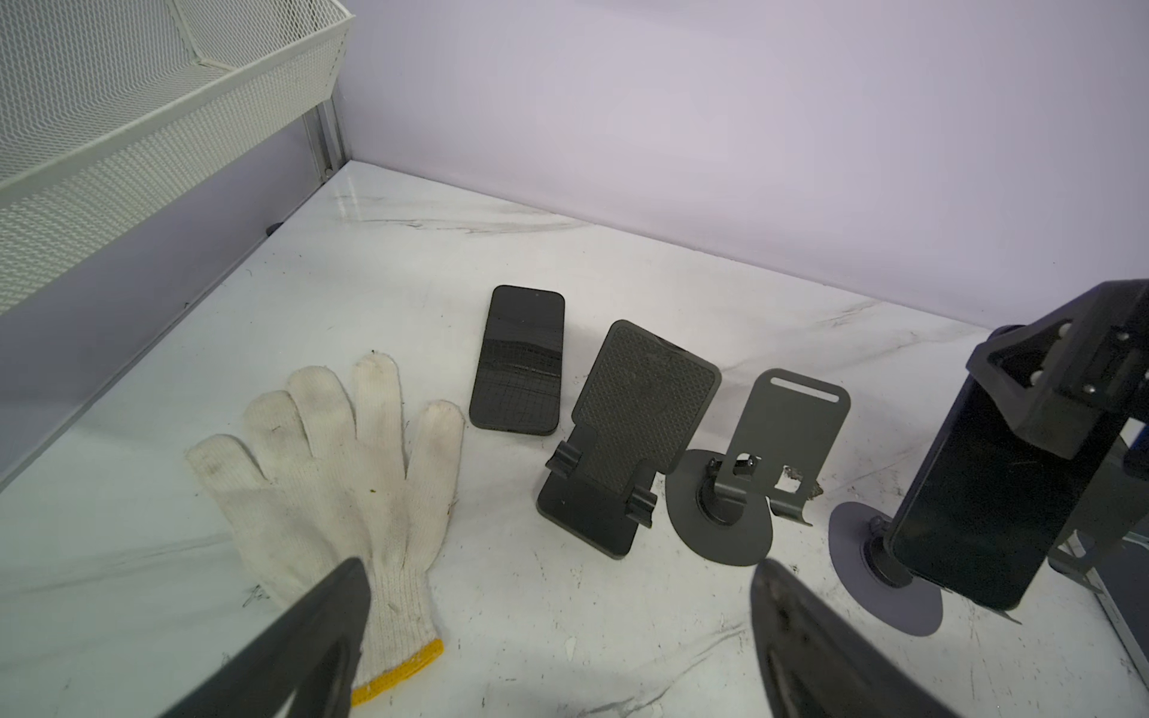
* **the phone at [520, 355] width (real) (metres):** 0.073
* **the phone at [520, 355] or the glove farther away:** phone
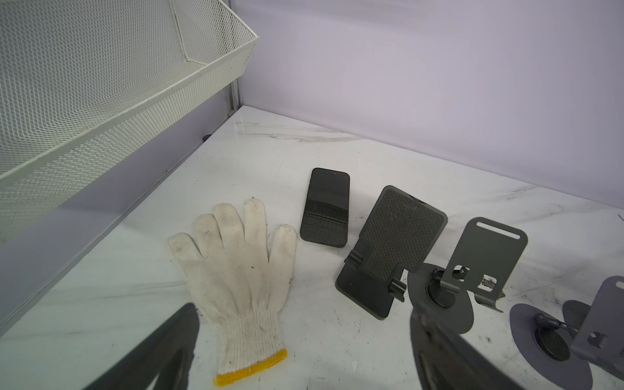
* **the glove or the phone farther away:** phone
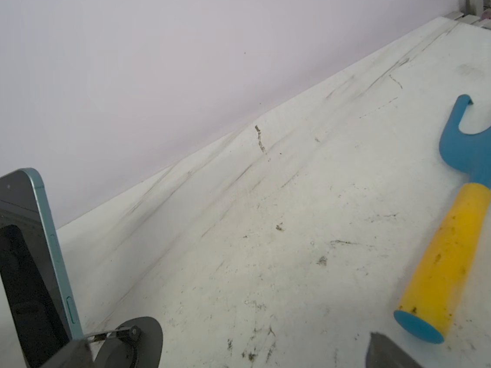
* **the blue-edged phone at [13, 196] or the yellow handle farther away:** blue-edged phone
